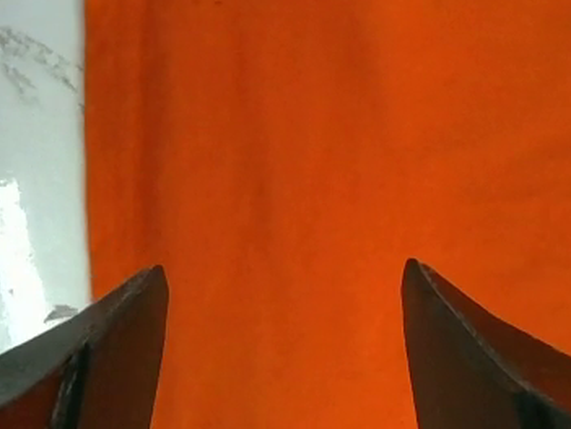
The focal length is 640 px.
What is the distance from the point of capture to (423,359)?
12.5 centimetres

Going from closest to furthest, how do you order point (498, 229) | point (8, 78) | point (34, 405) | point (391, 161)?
point (34, 405) < point (8, 78) < point (391, 161) < point (498, 229)

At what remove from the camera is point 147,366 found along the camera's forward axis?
126 mm

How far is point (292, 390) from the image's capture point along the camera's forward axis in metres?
0.300

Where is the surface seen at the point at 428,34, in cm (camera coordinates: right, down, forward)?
(6.6, -8.2, 29.0)

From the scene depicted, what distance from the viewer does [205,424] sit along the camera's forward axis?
0.957 feet

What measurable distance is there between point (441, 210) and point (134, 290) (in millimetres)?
210

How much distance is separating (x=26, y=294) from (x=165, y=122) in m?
0.092

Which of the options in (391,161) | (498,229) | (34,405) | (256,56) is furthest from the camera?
(498,229)

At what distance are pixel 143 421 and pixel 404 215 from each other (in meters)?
0.199

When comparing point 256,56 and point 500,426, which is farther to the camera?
point 256,56

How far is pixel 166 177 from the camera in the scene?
0.270m

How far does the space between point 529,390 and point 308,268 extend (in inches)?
8.49

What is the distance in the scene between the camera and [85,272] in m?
0.269

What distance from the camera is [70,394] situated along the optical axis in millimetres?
84

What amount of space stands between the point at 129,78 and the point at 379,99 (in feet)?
0.363

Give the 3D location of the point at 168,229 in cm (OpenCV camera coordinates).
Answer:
(-5.0, 0.7, 27.3)

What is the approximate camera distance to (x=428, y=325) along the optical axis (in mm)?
120

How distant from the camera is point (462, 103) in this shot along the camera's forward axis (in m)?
0.299

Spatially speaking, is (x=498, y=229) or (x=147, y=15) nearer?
(x=147, y=15)

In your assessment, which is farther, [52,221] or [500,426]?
[52,221]

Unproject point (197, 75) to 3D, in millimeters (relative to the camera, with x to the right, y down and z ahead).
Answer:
(-37, -58, 267)

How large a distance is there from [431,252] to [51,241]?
0.173 metres
